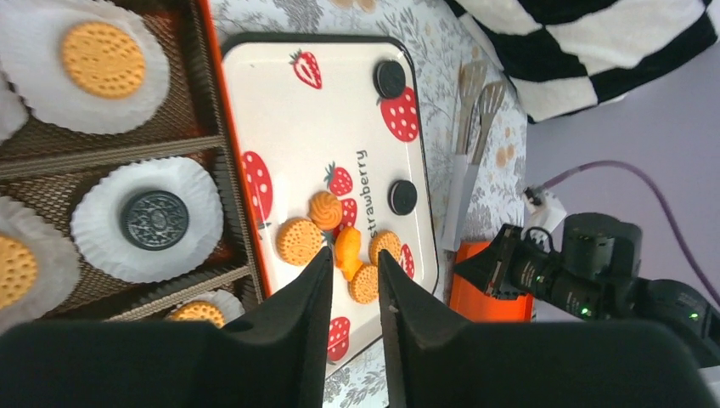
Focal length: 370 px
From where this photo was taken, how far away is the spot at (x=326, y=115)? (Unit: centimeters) 39.0 centimeters or so.
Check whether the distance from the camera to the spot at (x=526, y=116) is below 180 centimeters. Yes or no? Yes
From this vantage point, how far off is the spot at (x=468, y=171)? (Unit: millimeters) About 575 millimeters.
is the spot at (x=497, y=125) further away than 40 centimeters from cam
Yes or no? Yes
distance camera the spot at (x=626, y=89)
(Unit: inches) About 23.8 inches.
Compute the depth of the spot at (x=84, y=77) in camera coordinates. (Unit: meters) Around 0.237 meters.
